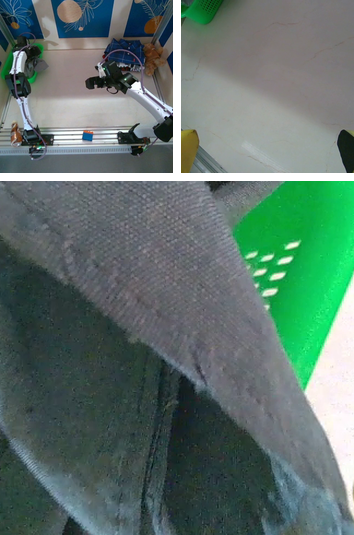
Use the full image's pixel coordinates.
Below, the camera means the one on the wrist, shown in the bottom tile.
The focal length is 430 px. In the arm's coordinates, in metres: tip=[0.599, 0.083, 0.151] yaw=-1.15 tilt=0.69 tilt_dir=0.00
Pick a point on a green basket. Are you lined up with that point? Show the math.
Green basket: pixel (335, 219)
Spot straight below the gripper: (76, 429)
Gap right in the image ~ 0.078 m
Gap up in the image ~ 0.079 m
Image right, in the arm's axes = (cos(yaw), sin(yaw)) = (cos(-1.15), sin(-1.15)) = (0.408, -0.913)
Image up, in the arm's axes = (-sin(yaw), cos(yaw)) = (0.913, 0.408)
Move = gap right * image right + gap up * image up = 0.078 * (0.408, -0.913) + 0.079 * (0.913, 0.408) = (0.104, -0.039) m
New position = tip + move = (0.599, 0.083) + (0.104, -0.039) = (0.703, 0.044) m
Length of the move = sqrt(0.104**2 + (-0.039)**2) = 0.111 m
Lined up (within 0.02 m)? 0.111 >= 0.02, so no
